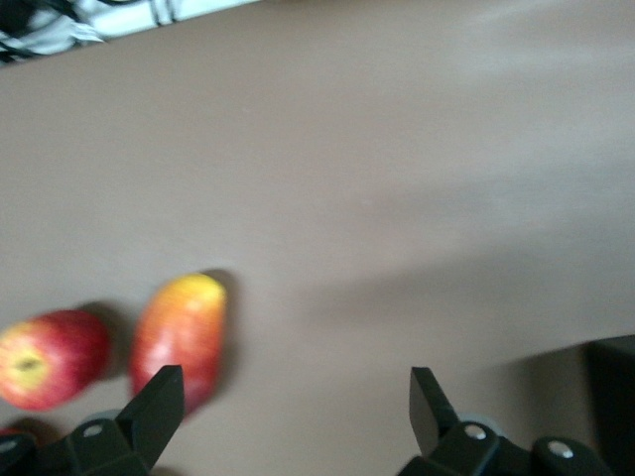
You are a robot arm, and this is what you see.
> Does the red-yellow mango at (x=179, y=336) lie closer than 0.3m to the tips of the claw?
yes
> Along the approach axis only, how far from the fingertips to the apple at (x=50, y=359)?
10.5cm
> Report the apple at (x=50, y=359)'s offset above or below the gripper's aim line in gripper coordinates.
down 3.1cm
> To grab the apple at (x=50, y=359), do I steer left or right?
left
